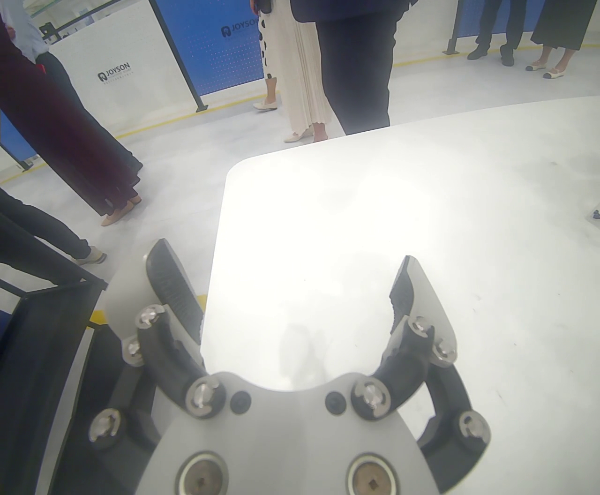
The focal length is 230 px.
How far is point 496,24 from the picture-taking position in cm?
205.3

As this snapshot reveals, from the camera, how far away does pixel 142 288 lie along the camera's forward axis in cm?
8.5

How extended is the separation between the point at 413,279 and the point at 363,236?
201 mm

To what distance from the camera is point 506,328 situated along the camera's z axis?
0.202 meters

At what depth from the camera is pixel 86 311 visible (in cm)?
67.7

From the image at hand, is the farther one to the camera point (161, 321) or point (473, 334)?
point (473, 334)

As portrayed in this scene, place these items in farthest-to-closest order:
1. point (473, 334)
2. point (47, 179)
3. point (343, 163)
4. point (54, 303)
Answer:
point (47, 179)
point (54, 303)
point (343, 163)
point (473, 334)

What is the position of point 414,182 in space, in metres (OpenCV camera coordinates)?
(0.188, -0.099, 0.335)

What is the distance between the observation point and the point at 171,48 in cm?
215.0

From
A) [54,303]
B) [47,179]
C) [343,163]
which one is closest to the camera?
[343,163]

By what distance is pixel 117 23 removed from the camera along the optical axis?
1.928 m

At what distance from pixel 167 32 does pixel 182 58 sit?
0.824ft

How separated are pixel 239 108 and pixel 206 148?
0.761 meters

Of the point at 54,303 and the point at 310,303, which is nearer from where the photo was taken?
the point at 310,303

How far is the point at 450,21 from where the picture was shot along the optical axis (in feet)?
6.955

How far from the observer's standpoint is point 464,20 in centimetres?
206.4

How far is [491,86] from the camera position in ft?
5.727

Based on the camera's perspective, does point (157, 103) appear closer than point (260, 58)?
No

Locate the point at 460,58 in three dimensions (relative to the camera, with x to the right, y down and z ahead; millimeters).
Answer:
(1819, -2026, 2205)

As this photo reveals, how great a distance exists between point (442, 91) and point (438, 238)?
235.3cm

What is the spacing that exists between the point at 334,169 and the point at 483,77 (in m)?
2.664

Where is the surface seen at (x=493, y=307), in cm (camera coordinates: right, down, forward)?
(20.5, 6.1, 21.6)

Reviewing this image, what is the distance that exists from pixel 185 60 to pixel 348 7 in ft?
8.465
